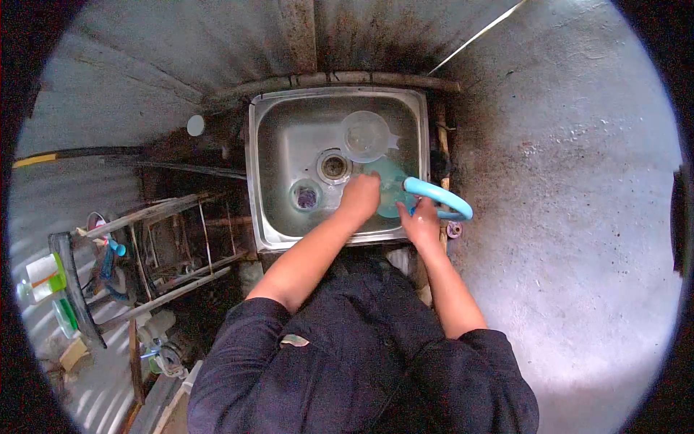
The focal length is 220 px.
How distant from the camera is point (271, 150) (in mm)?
582

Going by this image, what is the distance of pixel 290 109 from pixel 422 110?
1.184ft

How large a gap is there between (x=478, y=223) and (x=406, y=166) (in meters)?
0.254

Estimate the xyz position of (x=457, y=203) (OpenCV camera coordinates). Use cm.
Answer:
(19.1, -3.2, 35.5)

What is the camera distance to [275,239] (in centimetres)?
58.0

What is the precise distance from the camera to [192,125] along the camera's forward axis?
0.692 meters

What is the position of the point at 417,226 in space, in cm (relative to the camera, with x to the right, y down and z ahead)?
(14.6, 1.0, 45.3)

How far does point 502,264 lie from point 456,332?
195 mm

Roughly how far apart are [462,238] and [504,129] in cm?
33.3

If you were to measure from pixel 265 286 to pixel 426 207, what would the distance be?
0.347m

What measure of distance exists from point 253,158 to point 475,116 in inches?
22.99

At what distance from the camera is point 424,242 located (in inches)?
17.20

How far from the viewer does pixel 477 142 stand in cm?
46.8

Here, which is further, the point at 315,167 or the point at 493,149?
the point at 315,167

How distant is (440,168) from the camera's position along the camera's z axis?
1.906ft

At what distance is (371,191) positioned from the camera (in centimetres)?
44.2

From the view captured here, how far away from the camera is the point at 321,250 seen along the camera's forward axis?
391 mm

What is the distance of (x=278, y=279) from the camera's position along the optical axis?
33.1cm

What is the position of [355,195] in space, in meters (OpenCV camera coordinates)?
(0.015, -0.050, 0.436)
